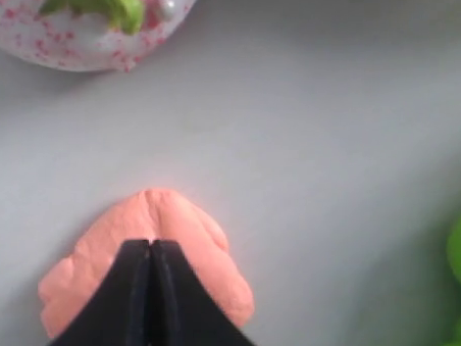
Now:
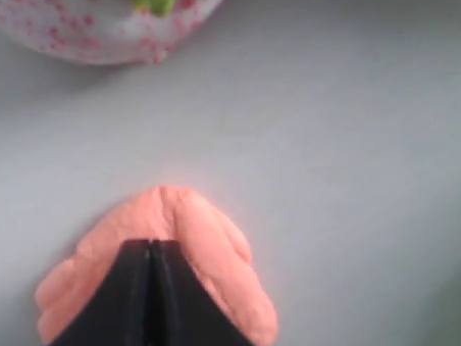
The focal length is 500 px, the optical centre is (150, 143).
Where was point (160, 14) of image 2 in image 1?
[130, 33]
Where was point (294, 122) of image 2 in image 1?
[244, 127]
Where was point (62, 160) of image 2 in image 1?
[42, 157]
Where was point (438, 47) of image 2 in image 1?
[364, 66]
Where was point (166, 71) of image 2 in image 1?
[135, 80]
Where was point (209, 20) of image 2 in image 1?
[173, 37]
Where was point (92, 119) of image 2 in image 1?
[69, 121]
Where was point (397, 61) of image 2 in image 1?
[330, 77]
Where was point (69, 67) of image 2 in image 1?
[50, 75]
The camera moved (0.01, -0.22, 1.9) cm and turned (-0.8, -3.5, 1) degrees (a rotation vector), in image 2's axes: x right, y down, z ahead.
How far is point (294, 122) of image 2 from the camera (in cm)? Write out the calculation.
Same point in image 1: (244, 127)
Lens distortion: small
With the camera's turn undone = (244, 127) rotated by (0.8, 3.5, -1) degrees = (276, 118)
Parallax in x = 276 − 294 = -18 px
Pixels from centre = 276 − 150 = 126 px
Depth = (focal length × move right − pixels from centre × move ahead) ÷ parallax = (500 × 0.01 − 126 × 1.9) ÷ (-18) = (5 − 239.4) ÷ (-18) = -234.4 ÷ (-18) = 13.0 cm
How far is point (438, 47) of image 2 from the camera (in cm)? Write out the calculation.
Same point in image 1: (364, 66)
Lens distortion: small
With the camera's turn undone = (364, 66) rotated by (0.8, 3.5, -1) degrees = (400, 52)
Parallax in x = 400 − 438 = -38 px
Pixels from centre = 400 − 150 = 250 px
Depth = (focal length × move right − pixels from centre × move ahead) ÷ parallax = (500 × 0.01 − 250 × 1.9) ÷ (-38) = (5 − 475) ÷ (-38) = -470 ÷ (-38) = 12.4 cm
